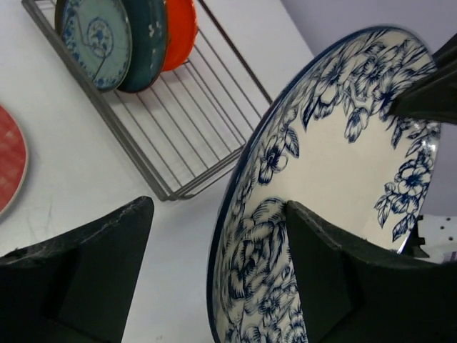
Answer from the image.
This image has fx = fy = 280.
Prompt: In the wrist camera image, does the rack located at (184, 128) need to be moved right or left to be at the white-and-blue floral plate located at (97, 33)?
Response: left

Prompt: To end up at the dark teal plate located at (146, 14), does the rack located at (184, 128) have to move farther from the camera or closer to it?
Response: closer

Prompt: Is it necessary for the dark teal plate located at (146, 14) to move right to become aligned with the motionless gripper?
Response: yes

